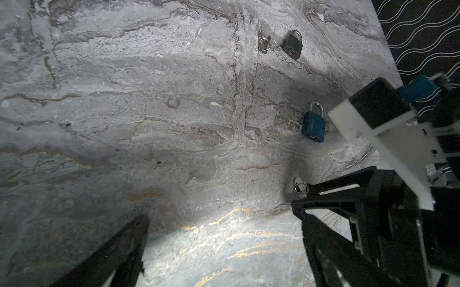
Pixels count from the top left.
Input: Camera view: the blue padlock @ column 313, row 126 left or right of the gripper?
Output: right
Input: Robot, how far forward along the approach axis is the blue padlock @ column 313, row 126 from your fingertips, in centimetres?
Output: 16.1
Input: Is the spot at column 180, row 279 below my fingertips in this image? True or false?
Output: True.
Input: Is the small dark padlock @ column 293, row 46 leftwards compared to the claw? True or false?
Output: False.
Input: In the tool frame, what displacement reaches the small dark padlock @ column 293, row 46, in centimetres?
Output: right by 11.5, then up by 9.0, then forward by 23.5
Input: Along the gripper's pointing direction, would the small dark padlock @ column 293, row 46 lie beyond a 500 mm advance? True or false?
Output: False.
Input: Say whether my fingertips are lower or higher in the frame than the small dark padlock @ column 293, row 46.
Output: Lower.
